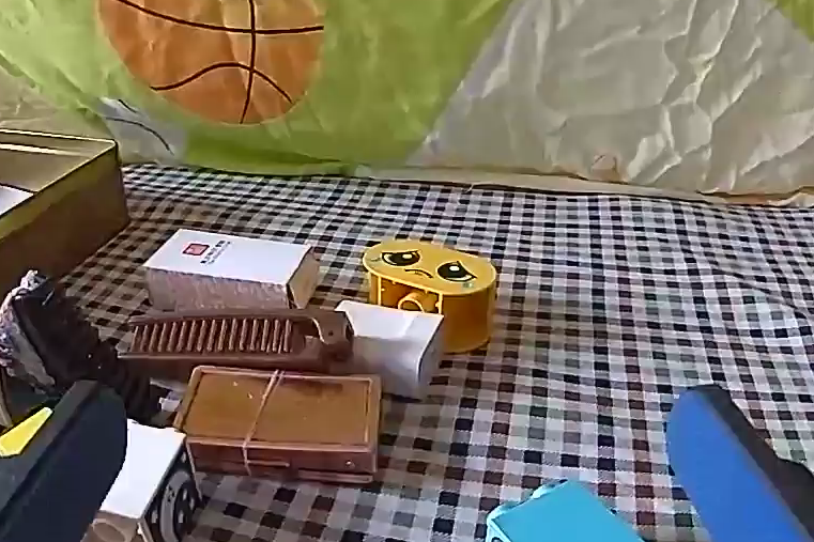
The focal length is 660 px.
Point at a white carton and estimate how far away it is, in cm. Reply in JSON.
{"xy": [201, 271], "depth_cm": 29.9}
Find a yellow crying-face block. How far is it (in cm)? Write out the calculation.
Location: (415, 275)
Edge pixels: (367, 275), (492, 312)
Size in the image = sqrt((492 - 367)^2 + (312 - 275)^2) = 130 px
Actual size: about 5.8 cm
Depth = focal length * actual size / size in the image = 660 * 5.8 / 130 = 29.4 cm
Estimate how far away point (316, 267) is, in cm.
32.9
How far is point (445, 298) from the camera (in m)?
0.275
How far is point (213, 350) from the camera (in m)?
0.252
